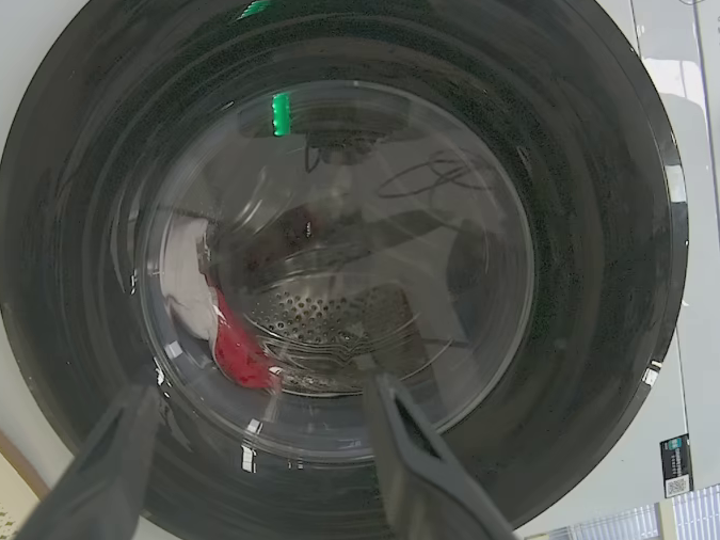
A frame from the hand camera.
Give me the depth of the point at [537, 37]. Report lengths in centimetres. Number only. 31.1
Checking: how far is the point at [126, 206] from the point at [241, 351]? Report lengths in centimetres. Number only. 16.4
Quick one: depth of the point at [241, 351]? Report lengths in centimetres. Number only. 44.7
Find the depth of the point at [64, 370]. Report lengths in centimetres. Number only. 35.6
